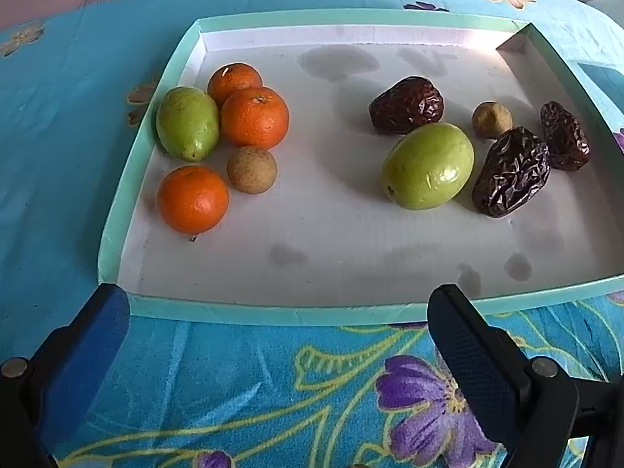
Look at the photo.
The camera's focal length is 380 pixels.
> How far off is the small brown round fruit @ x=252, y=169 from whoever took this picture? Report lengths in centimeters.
Approximately 19.5 centimeters
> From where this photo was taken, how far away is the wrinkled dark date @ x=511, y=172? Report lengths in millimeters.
Approximately 170 millimeters
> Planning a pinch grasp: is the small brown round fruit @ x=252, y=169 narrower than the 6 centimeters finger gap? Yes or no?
Yes
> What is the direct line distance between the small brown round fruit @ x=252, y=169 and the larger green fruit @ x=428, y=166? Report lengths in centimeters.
Approximately 8.7 centimeters
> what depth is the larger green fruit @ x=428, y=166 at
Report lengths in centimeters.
Approximately 16.7 centimeters
